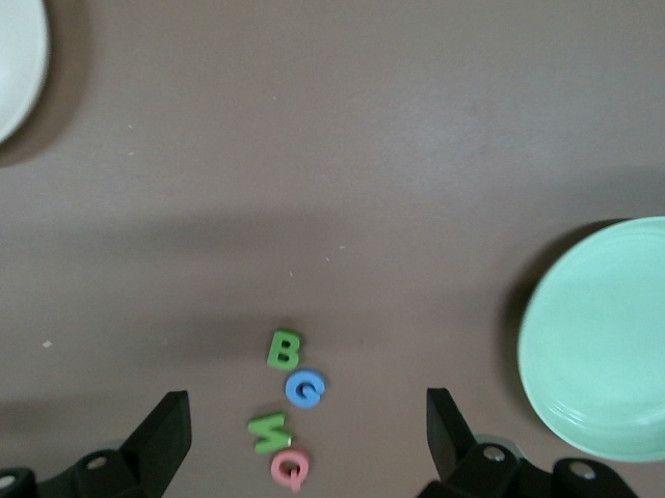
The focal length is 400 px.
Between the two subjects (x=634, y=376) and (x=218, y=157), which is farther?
(x=634, y=376)

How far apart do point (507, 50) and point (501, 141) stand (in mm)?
67

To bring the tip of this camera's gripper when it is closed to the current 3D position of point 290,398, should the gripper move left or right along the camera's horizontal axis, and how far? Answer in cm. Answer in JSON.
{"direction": "left", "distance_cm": 2.6}

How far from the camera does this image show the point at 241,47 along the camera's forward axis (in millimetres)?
298

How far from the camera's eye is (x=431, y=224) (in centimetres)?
32.0

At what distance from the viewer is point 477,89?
304 millimetres

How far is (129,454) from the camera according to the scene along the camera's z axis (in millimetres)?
112

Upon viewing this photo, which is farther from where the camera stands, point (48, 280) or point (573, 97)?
point (48, 280)

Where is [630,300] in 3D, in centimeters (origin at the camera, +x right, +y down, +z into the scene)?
(24.3, 4.1, 32.7)

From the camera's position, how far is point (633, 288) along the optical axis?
32.6 centimetres

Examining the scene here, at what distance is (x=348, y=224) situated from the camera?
32.0cm

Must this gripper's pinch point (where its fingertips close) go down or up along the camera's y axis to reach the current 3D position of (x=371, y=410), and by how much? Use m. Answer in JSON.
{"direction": "down", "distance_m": 0.078}

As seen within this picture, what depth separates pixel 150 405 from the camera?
344mm

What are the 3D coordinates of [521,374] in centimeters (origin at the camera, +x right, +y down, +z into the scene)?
(14.5, 9.6, 31.1)

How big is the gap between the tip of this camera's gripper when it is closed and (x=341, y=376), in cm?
18.3

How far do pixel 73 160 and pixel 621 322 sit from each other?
46.1 cm

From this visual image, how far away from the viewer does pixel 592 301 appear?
1.073ft

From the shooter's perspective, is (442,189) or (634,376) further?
(634,376)

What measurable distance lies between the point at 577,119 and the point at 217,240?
296 mm

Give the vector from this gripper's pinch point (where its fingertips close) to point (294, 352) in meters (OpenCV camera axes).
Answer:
(-0.022, 0.024, 0.165)

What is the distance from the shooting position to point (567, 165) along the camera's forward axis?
31.3cm

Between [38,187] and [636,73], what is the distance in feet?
1.54

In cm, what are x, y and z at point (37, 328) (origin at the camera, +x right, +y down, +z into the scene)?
(-24.8, 6.5, 33.3)

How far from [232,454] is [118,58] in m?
0.34

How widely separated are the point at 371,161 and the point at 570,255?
0.17m
